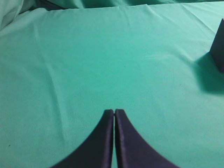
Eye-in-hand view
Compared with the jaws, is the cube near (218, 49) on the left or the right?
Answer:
Right
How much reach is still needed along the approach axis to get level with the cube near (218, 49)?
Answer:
Approximately 25.0 centimeters
